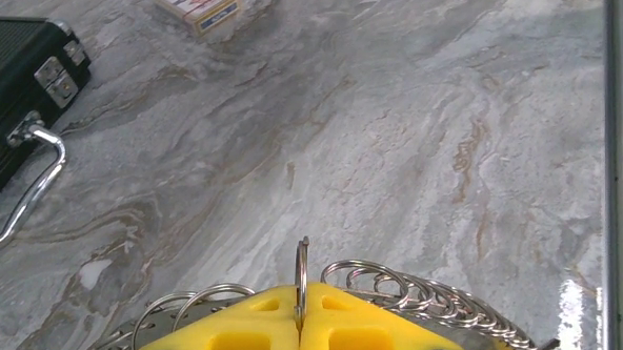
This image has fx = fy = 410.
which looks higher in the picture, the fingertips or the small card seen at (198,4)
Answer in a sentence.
In the picture, the small card seen at (198,4) appears higher than the fingertips.
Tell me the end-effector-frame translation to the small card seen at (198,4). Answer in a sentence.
The TCP reaches the small card seen at (198,4) after a tool-frame translation of 0.103 metres to the left, 0.027 metres up and 0.384 metres forward.
